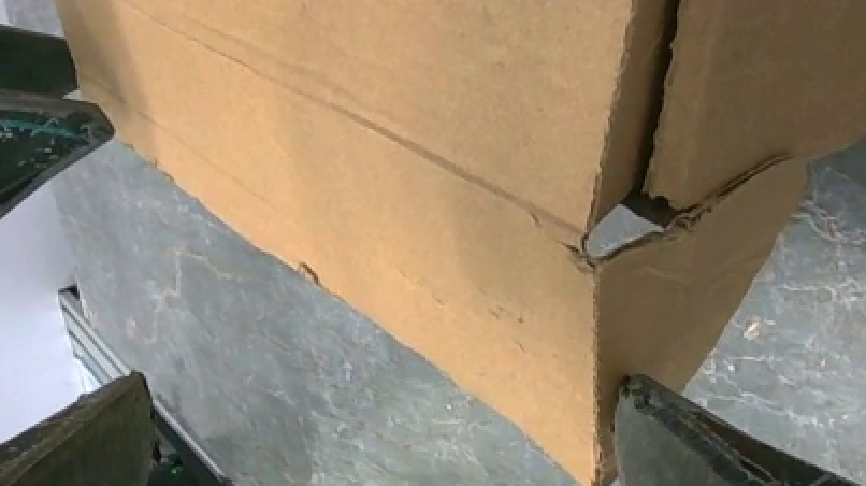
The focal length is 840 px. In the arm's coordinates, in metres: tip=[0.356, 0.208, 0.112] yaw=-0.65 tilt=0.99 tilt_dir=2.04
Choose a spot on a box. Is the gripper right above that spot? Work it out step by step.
Box: at (439, 29)
Where the gripper would land: (483, 350)
Error right in the image ~ -0.009 m
Error up in the image ~ 0.060 m
Image right, in the arm's axes = (cos(yaw), sin(yaw)) = (cos(-0.65), sin(-0.65)) = (0.796, -0.605)
Image up, in the arm's axes = (-sin(yaw), cos(yaw)) = (0.605, 0.796)
Move = error right * image right + error up * image up = -0.009 * (0.796, -0.605) + 0.060 * (0.605, 0.796) = (0.029, 0.053) m
New position = tip + move = (0.356, 0.208) + (0.029, 0.053) = (0.385, 0.261) m
Length of the move = sqrt(0.029**2 + 0.053**2) = 0.060 m
Lined up (within 0.02 m)? 0.060 >= 0.02, so no
